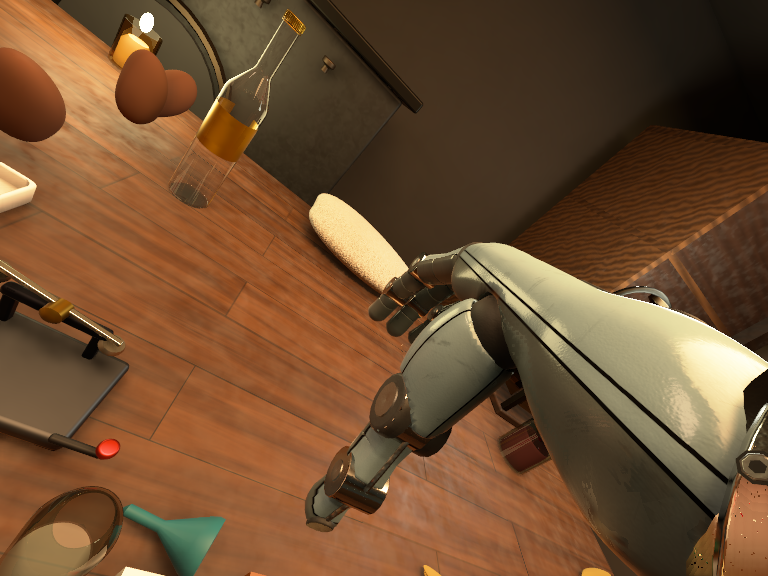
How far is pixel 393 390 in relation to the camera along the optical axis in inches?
4.78

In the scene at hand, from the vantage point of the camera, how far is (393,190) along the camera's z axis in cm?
225.0

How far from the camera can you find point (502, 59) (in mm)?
1880

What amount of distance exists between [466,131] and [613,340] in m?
2.285

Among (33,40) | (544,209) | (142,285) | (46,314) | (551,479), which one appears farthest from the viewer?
(544,209)

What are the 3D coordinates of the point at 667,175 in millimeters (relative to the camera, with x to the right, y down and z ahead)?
(1354, -537, 1590)

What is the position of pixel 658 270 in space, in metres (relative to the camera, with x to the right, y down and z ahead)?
(1.169, -0.075, 1.418)

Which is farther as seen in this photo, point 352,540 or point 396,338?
point 396,338

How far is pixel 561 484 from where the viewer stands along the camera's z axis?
123.1cm

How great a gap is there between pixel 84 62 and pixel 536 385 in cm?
130.4

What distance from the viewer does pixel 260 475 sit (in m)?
0.488

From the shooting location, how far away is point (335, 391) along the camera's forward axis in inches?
28.21

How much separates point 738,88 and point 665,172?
1.065 m

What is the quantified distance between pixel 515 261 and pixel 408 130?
2.173 metres

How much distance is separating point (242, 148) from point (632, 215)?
1748 millimetres

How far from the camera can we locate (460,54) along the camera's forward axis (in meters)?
1.861

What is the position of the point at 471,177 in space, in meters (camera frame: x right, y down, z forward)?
(0.583, -0.737, 2.221)

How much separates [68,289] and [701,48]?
2.975m

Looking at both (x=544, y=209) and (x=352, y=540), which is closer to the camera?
(x=352, y=540)

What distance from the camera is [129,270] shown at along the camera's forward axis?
561mm

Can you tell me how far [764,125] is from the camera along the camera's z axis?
2087mm

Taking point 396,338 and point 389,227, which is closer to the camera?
point 396,338

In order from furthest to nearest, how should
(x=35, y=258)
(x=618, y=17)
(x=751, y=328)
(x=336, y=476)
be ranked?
(x=618, y=17), (x=751, y=328), (x=35, y=258), (x=336, y=476)
